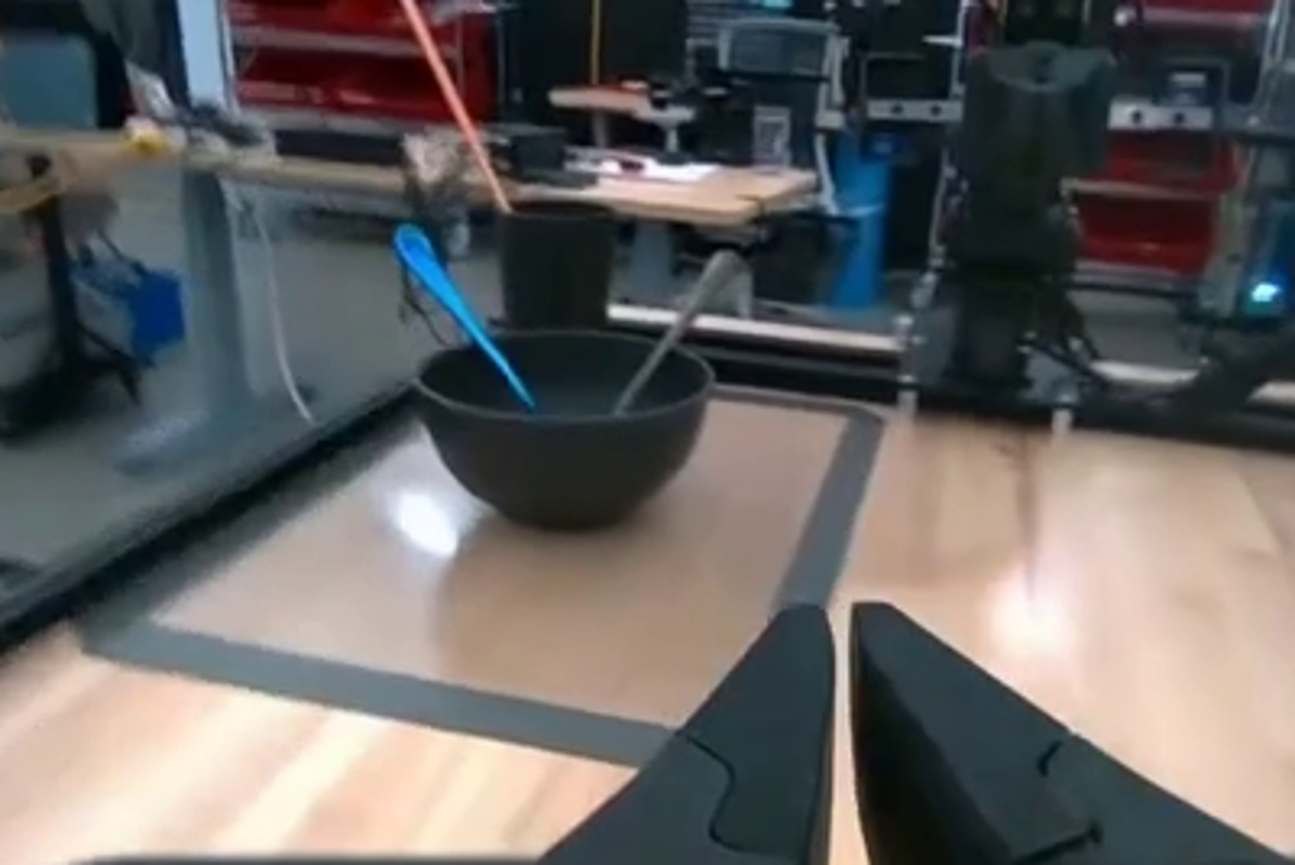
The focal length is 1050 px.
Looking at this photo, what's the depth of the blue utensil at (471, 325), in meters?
0.572 m
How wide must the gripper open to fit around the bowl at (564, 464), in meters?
0.130 m
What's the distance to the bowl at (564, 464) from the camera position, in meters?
0.485 m
